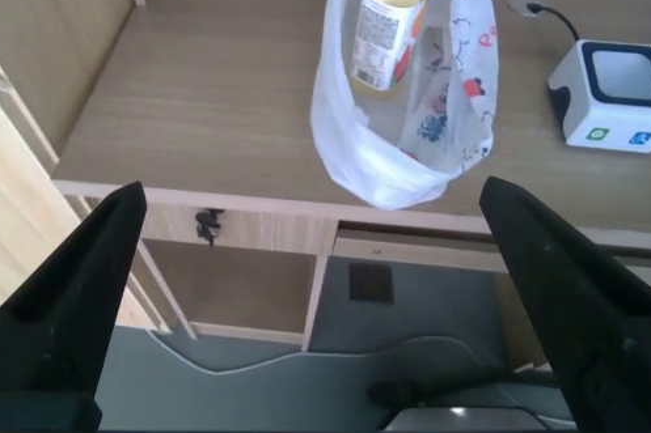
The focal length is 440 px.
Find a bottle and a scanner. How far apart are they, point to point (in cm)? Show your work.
Bottle: pixel (388, 29), depth ≈ 46.9 cm
Scanner: pixel (614, 90), depth ≈ 47.6 cm
Gap in the image plane ≈ 25.9 cm
Depth gap = 47.6 − 46.9 = 0.7 cm
Total distance = √(gap in the image plane² + depth gap²) = √(25.9² + 0.7²) = 25.9 cm
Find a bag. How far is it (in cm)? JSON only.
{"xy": [402, 101], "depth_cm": 54.4}
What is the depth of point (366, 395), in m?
1.039
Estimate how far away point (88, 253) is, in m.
0.099
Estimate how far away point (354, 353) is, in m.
1.092
